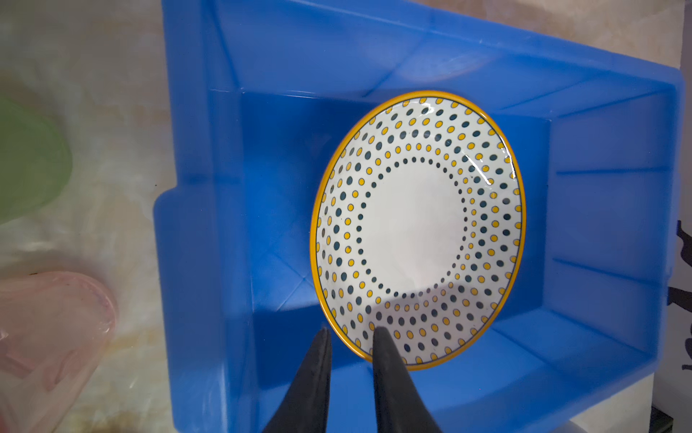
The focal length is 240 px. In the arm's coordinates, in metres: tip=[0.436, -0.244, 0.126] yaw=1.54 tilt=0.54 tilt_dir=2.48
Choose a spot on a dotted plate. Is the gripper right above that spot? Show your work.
Dotted plate: pixel (416, 229)
Where the gripper would land: (312, 287)
Gap right in the picture ~ 0.101 m
Gap up in the picture ~ 0.028 m
Picture right, in the arm's axes = (cos(yaw), sin(yaw)) = (cos(1.54), sin(1.54)) = (0.031, 1.000)
Picture up, in the arm's axes = (-sin(yaw), cos(yaw)) = (-1.000, 0.031)
Move = gap right * picture right + gap up * picture up = 0.101 * (0.031, 1.000) + 0.028 * (-1.000, 0.031) = (-0.025, 0.102) m
Goal = tip + move = (0.436, -0.244) + (-0.025, 0.102) = (0.411, -0.142) m
Length of the move = sqrt((-0.025)**2 + 0.102**2) = 0.105 m
Lined up (within 0.02 m)? 0.105 >= 0.02, so no
